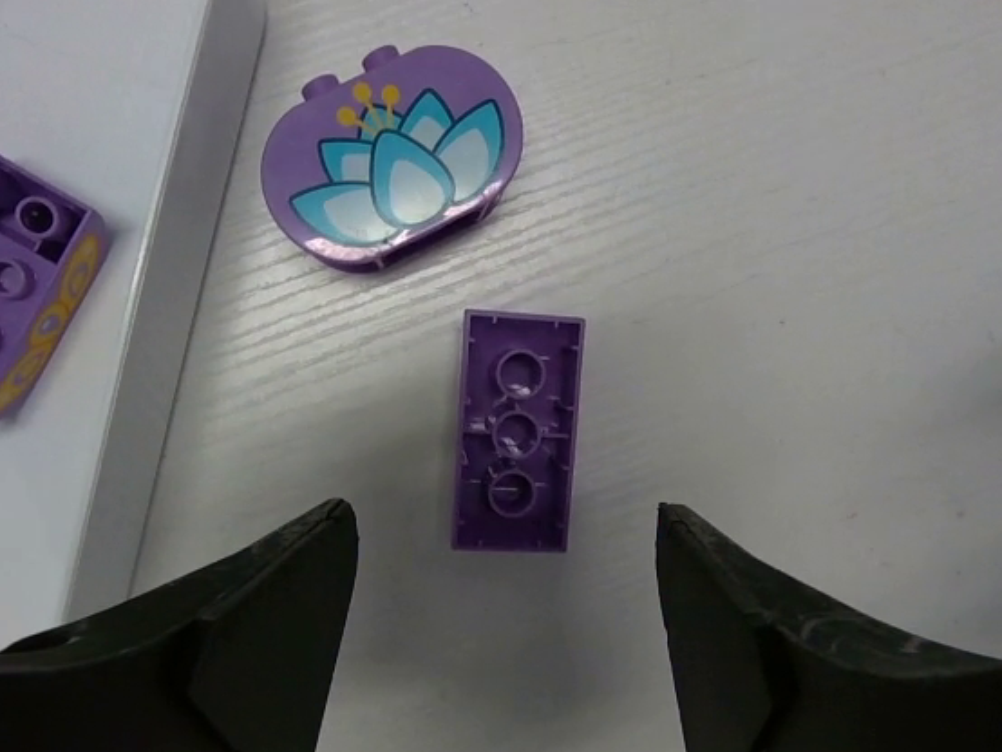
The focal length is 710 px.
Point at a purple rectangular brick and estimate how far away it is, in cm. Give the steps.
Location: (519, 358)
Edge pixels: (512, 549), (524, 315)
Size in pixels = sqrt((524 - 512)**2 + (549 - 315)**2) = 234 px
True size ~ 6.3 cm
Distance = focal length * true size / size in pixels = 710 * 6.3 / 234 = 19.1 cm
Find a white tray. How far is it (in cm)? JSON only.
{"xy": [114, 98], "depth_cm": 18.0}
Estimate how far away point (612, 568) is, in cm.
22.1
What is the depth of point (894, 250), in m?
0.219
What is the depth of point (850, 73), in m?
0.209
